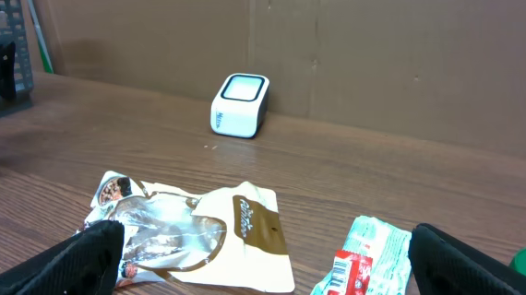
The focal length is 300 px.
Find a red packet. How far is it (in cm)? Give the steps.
Position in the image: (351, 270)
Endpoints: (332, 271), (368, 279)
Span in the image = √((368 − 332)² + (279 − 271)²) = 37 px
True span ≈ 3.2 cm
Depth = focal length × true span / span in the image = 300 × 3.2 / 37 = 25.9 cm
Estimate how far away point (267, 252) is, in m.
0.306
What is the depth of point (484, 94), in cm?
52.1
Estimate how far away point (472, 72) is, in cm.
51.6
